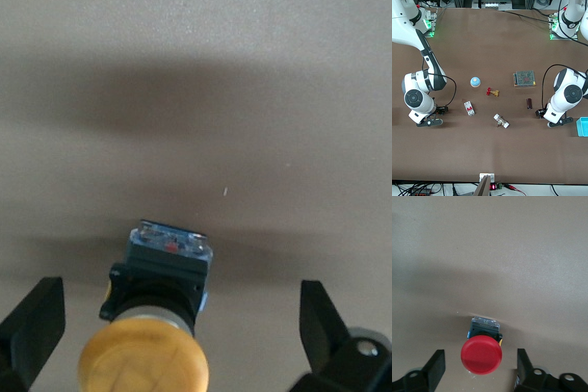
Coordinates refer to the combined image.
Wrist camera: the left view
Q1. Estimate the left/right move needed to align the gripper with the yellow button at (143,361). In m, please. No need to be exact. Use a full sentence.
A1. The lateral move that lines the hand up with the yellow button at (143,361) is 0.01m to the left.

